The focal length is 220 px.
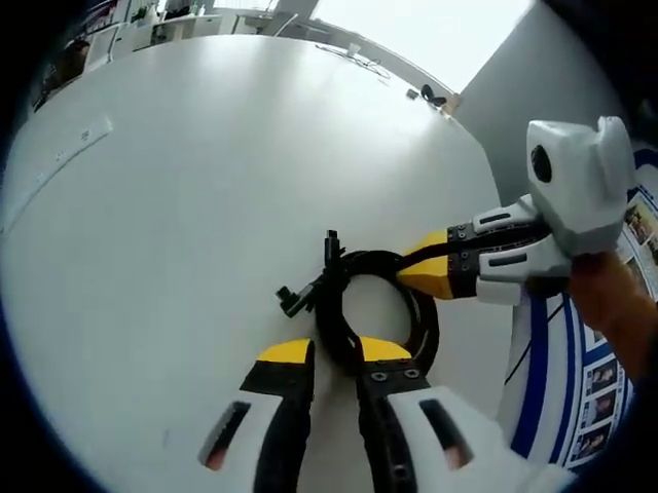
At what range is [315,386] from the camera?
0.370 ft

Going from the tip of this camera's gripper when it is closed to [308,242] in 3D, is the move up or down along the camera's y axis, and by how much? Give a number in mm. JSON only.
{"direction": "up", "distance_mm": 52}

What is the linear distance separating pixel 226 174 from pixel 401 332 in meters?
0.20

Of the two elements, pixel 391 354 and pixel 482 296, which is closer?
pixel 391 354

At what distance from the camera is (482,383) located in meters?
0.16

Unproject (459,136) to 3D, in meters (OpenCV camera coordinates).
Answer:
(0.560, -0.490, 0.770)

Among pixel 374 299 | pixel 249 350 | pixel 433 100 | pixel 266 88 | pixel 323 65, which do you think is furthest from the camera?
pixel 433 100

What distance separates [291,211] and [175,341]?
0.426 feet

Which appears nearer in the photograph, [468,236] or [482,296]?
[482,296]

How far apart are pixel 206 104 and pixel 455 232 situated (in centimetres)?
31.7

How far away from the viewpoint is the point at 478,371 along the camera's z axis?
169mm

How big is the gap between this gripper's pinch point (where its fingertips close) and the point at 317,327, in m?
0.01

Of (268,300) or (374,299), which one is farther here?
(374,299)

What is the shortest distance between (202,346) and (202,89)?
33.3cm

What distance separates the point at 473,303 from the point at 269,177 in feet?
0.87

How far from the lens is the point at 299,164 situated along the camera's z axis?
204 millimetres

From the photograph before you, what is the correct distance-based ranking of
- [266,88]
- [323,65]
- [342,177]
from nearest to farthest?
[342,177] → [266,88] → [323,65]

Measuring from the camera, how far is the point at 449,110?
0.97m

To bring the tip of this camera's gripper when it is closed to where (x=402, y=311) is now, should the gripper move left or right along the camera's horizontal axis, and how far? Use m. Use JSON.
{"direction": "right", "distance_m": 0.059}

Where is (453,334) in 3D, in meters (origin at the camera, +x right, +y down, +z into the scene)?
(0.119, 0.090, 0.180)

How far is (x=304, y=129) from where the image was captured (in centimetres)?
24.3

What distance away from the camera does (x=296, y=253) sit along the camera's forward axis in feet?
0.51

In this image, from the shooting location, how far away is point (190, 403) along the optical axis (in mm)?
76

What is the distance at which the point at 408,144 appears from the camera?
0.37 meters

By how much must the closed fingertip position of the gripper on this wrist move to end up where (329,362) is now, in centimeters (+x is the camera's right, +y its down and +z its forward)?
(-0.1, 2.5, 0.1)

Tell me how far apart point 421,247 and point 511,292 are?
8.4 cm

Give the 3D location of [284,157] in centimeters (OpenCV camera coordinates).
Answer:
(-5.1, -8.7, 20.1)
